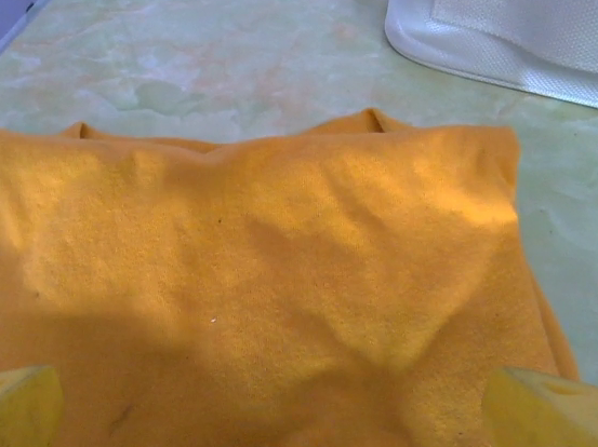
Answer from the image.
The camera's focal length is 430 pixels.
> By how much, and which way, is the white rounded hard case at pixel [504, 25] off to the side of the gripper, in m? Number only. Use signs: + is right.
0.108
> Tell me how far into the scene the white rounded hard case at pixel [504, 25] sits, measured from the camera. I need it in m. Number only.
0.198
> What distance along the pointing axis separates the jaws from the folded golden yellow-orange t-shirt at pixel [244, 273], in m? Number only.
0.048
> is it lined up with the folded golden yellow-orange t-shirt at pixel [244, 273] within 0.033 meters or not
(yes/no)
Yes
